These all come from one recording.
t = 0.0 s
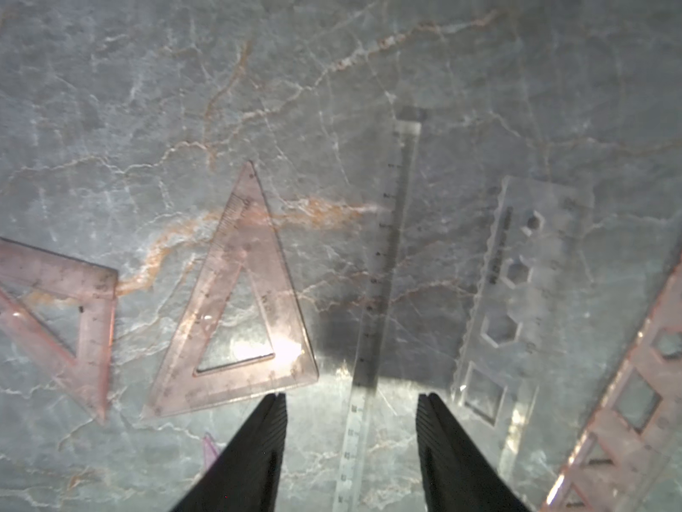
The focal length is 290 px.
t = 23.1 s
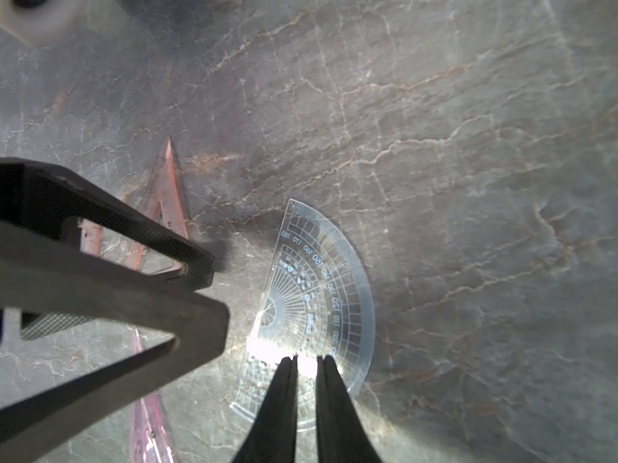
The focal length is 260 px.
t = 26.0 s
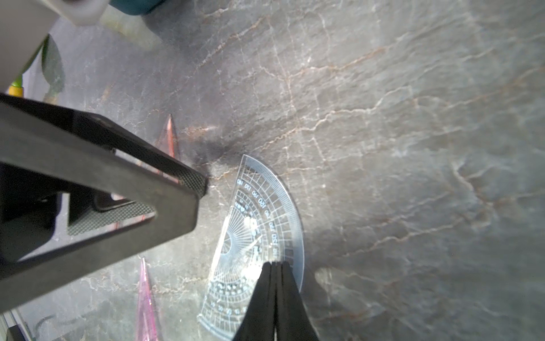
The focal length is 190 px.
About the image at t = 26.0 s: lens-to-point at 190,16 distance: 15.4cm
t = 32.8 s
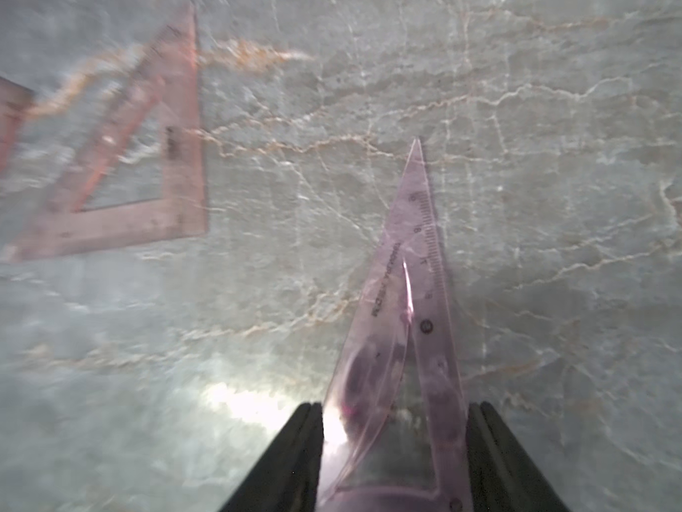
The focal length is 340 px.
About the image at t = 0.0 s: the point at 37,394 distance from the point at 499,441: 21.2cm
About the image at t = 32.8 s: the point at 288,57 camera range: 12.5cm
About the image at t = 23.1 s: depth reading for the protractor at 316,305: 11.9cm
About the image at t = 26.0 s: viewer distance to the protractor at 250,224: 11.2cm
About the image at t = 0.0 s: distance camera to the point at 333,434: 12.5cm
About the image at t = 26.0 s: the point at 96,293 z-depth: 19.7cm
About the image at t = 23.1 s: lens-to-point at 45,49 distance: 20.9cm
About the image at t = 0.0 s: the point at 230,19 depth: 10.3cm
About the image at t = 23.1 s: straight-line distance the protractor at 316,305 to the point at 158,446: 13.6cm
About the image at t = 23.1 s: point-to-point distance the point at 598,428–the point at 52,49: 37.9cm
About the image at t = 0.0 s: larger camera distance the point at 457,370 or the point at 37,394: the point at 37,394
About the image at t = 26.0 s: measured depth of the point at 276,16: 11.3cm
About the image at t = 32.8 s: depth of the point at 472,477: 9.1cm
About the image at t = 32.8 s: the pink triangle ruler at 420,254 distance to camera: 11.0cm
